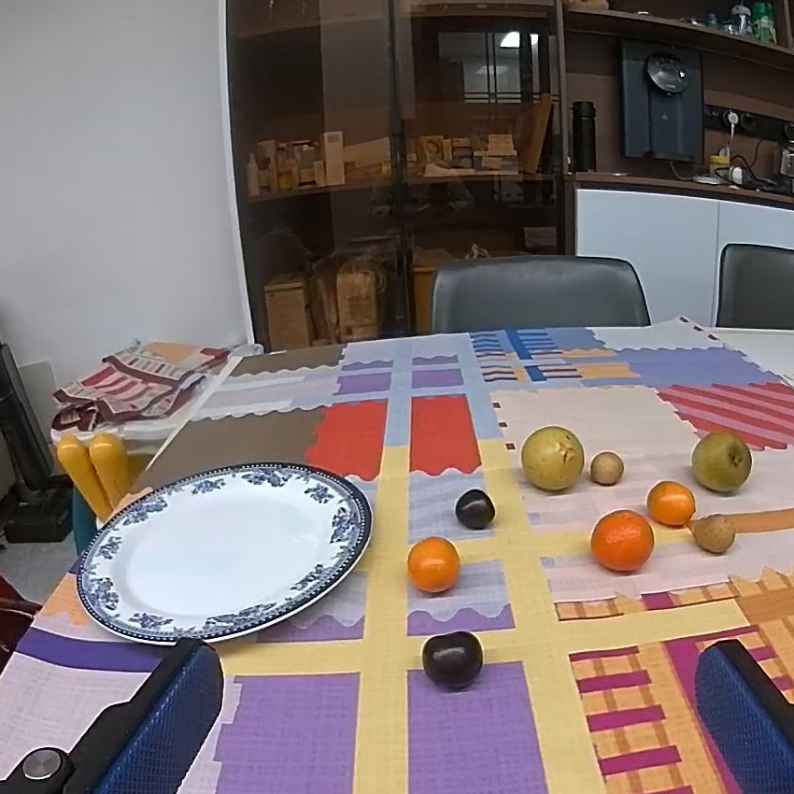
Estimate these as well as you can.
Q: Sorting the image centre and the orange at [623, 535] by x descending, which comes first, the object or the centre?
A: the object
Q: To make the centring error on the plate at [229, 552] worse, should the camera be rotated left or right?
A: right
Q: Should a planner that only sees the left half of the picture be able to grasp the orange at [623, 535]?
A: no
